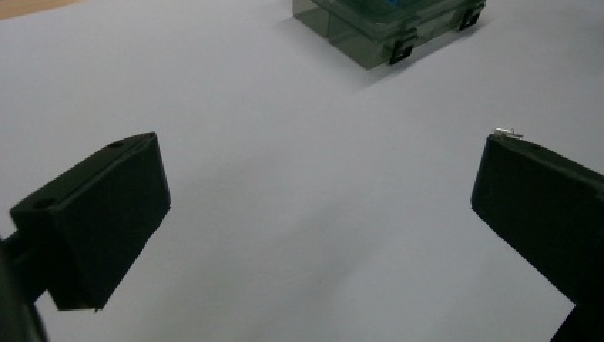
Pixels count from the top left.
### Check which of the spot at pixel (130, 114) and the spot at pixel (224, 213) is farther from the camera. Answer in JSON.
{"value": "spot at pixel (130, 114)"}

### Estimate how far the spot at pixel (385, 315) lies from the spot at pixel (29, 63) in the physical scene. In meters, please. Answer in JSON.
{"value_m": 0.354}

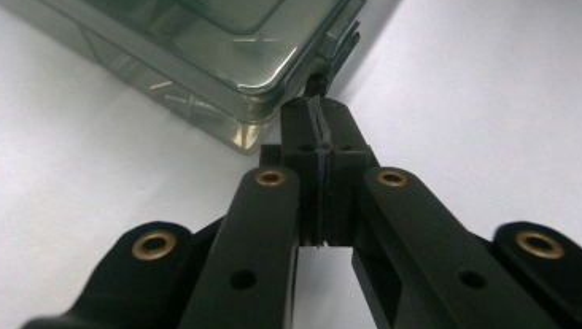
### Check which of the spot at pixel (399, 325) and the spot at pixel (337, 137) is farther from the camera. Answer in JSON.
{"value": "spot at pixel (337, 137)"}

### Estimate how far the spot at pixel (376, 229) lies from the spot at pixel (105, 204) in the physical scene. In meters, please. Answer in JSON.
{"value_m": 0.083}

